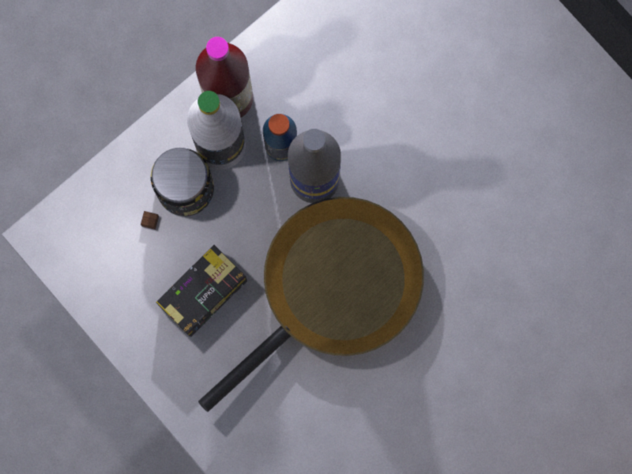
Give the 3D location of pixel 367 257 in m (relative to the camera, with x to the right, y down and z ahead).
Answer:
(0.079, 0.031, 2.581)

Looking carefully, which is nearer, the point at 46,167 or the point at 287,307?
the point at 287,307

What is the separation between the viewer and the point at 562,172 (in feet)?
8.543

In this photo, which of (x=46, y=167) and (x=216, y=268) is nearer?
(x=216, y=268)

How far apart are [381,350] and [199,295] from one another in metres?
0.291

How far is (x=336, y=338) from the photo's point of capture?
2563 mm

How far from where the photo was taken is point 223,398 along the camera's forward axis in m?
2.554

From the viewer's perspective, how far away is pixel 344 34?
2636mm

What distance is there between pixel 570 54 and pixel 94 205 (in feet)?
2.531

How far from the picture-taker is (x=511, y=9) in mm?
2641

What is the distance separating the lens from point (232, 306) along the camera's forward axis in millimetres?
2574

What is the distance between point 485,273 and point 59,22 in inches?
50.97

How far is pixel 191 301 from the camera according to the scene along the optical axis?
250.4 cm

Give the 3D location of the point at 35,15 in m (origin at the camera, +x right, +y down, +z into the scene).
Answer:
(-0.575, -0.455, 3.486)

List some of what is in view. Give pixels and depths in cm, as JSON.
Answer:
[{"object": "box", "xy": [201, 291], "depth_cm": 250.6}]

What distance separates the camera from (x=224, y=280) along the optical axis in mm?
2509

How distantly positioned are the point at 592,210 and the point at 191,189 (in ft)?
2.020
